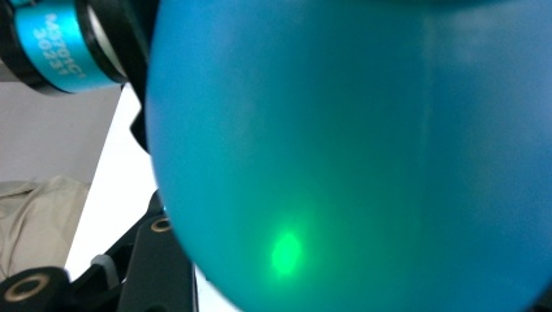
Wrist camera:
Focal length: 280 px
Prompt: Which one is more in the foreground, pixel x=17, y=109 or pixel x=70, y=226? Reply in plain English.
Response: Closer: pixel x=70, y=226

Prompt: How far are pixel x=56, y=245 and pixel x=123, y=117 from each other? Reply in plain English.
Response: I'd say 19.5 cm.

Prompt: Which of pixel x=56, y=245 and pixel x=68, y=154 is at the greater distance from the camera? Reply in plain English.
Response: The more distant is pixel x=68, y=154.

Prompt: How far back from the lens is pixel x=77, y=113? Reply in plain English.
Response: The depth is 119.5 cm.

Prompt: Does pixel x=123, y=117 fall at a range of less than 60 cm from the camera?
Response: yes

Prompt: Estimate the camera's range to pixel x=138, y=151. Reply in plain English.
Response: Looks like 27.7 cm.

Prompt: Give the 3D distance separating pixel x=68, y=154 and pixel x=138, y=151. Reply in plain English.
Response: approx 104.2 cm

